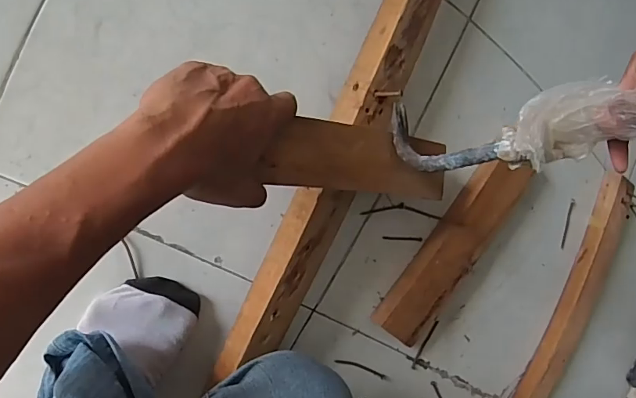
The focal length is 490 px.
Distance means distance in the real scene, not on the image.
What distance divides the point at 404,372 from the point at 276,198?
0.290 meters

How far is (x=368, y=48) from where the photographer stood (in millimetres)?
467

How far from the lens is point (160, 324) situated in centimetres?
45.1

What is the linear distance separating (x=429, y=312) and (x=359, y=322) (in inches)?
3.41

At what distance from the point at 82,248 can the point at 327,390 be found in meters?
0.251

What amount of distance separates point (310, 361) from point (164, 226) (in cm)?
19.6

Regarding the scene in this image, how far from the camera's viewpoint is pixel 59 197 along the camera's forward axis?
0.755ft

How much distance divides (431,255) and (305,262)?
164mm

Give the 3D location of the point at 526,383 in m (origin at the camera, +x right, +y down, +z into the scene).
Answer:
(0.346, 0.262, 0.680)

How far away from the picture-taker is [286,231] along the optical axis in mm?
469

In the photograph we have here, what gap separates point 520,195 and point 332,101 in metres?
0.268

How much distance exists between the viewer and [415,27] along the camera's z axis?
46.6 centimetres

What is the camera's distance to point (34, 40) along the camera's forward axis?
38.6 centimetres

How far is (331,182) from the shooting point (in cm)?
42.4

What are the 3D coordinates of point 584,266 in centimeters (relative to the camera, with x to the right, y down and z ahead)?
(41.0, 7.1, 65.2)

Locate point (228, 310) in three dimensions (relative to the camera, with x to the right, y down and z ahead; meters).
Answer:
(-0.097, 0.120, 0.505)

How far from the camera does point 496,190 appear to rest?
55.8cm

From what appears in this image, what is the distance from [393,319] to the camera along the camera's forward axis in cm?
54.4
